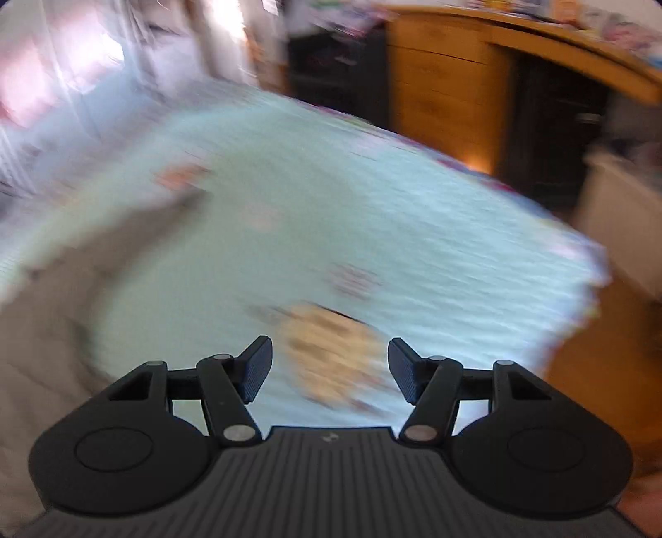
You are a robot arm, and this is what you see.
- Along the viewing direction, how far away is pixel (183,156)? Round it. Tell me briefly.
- Approximately 53 cm.
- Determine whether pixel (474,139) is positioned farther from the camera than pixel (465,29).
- yes
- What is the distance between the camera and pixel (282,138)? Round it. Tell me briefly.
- Around 49 cm.
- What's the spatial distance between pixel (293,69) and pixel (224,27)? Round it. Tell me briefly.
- ~187 cm
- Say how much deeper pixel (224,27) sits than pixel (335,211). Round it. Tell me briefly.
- Around 193 cm deeper.
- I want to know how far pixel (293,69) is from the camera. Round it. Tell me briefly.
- Close to 140 cm.
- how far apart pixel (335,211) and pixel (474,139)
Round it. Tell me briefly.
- Estimated: 88 cm.
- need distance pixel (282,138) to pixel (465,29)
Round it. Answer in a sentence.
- That's roughly 77 cm.
